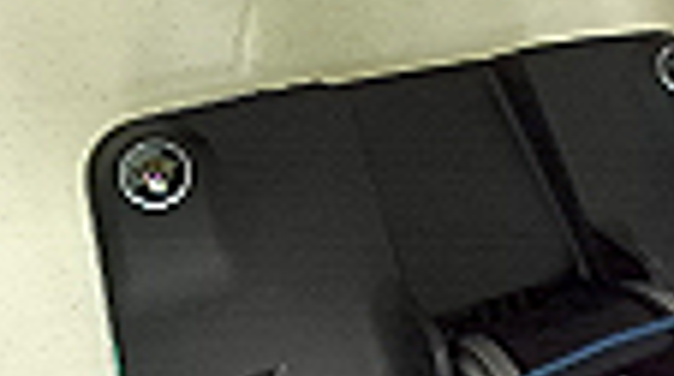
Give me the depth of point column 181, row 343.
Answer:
Roughly 419 mm.
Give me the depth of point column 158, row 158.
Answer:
Roughly 430 mm.
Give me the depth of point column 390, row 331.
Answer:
Roughly 431 mm.
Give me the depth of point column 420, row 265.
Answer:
Roughly 481 mm.
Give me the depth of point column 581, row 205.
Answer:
Roughly 495 mm.
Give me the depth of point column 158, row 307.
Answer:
Roughly 421 mm.
